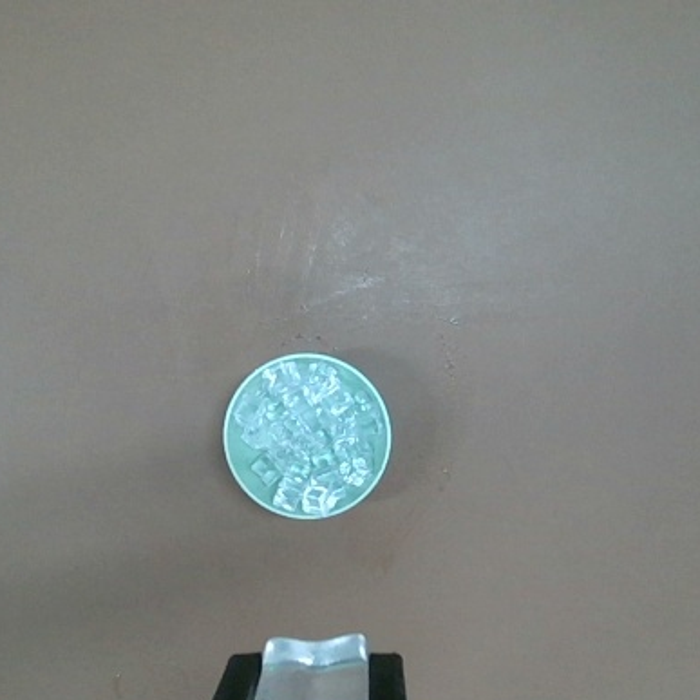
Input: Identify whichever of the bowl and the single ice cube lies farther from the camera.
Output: The bowl
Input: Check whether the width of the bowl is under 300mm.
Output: Yes
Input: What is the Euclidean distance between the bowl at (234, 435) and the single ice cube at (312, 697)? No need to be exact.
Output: 437mm
